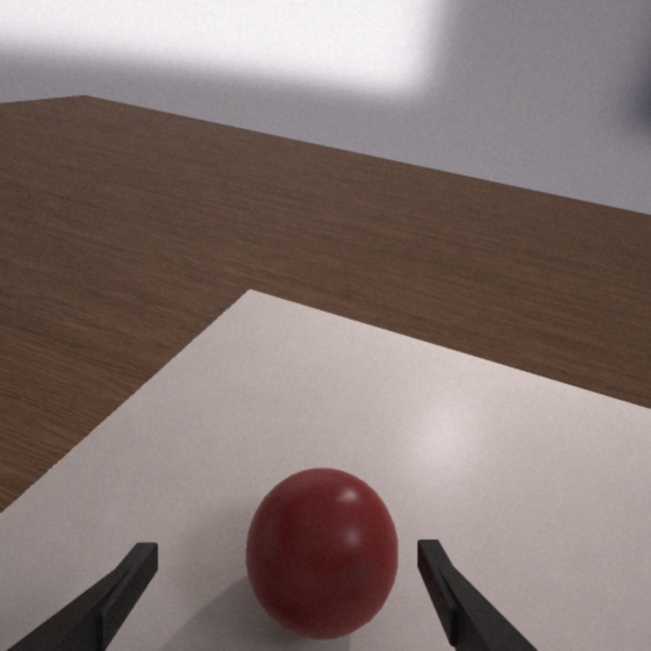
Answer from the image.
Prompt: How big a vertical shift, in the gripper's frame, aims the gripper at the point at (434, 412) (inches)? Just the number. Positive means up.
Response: 0.6

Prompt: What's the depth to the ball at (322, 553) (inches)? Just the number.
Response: 6.4

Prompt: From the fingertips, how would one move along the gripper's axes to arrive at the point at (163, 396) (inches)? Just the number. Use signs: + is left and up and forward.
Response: 3.8, 1.2, 6.1

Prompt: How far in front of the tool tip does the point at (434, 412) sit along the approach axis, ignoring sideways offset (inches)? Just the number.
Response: 6.7

